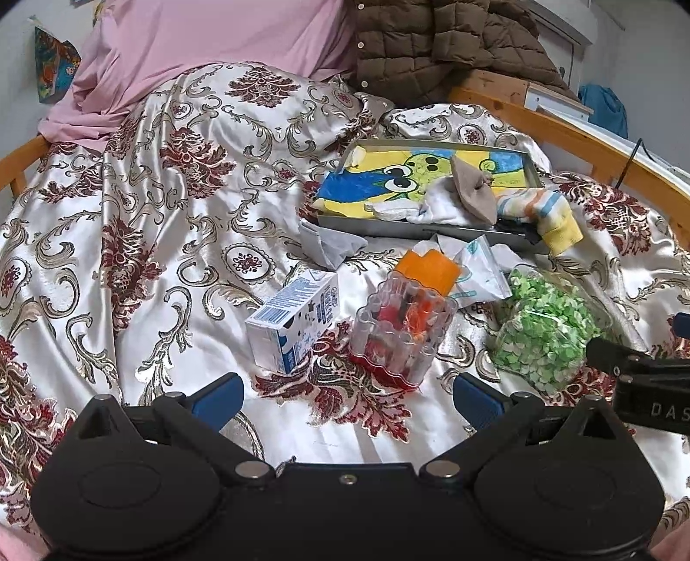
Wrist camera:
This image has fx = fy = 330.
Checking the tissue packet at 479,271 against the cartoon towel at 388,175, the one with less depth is the tissue packet.
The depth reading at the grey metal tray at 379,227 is 0.465 meters.
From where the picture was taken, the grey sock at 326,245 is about 0.404 meters away.
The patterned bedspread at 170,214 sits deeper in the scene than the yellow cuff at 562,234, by 0.068 meters.
